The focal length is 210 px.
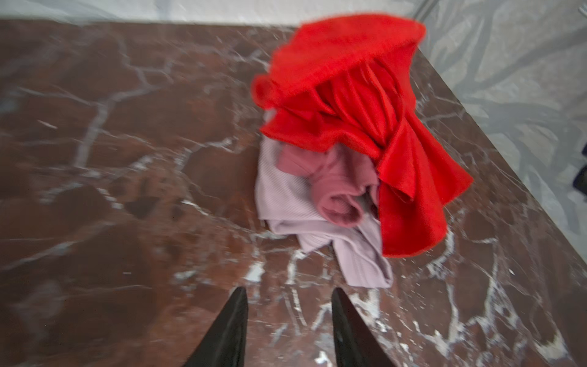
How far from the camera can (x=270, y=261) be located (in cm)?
22.2

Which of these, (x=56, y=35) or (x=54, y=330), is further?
(x=56, y=35)

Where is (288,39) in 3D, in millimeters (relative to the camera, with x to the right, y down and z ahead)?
(-7, -252, 388)

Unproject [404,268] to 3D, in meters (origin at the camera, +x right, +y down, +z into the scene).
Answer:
(0.145, 0.104, 0.265)

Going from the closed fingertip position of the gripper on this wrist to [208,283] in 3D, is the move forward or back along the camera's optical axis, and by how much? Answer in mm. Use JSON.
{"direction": "forward", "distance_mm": 104}

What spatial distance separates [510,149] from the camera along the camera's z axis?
18.58 inches

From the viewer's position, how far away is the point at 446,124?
431mm

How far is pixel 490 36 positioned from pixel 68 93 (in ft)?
2.484

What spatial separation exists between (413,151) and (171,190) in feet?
0.804

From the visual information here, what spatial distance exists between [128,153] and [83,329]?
153 millimetres

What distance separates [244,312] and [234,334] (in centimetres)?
1.5

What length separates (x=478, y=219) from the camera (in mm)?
343

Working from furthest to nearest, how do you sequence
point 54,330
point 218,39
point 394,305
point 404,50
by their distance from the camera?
point 218,39 > point 394,305 > point 404,50 > point 54,330

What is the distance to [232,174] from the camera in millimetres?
250

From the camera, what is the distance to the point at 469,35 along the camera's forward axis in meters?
0.486

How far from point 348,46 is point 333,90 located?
0.032 meters

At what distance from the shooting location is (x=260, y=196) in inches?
9.18

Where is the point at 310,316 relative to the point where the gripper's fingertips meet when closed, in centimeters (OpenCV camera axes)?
(1.9, 7.7, 11.8)

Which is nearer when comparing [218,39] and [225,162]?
[225,162]

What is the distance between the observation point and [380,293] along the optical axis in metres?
0.242

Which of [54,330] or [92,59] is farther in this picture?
[92,59]

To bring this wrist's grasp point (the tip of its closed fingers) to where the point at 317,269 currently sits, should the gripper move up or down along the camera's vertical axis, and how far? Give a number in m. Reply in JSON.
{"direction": "down", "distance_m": 0.041}

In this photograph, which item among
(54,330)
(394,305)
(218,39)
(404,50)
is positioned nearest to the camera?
(54,330)

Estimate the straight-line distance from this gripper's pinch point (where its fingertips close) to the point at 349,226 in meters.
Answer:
0.135

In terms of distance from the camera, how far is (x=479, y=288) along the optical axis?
28.7cm

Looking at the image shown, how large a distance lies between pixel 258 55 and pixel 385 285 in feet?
1.195

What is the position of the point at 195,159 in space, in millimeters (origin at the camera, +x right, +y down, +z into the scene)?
(-115, -25, 244)
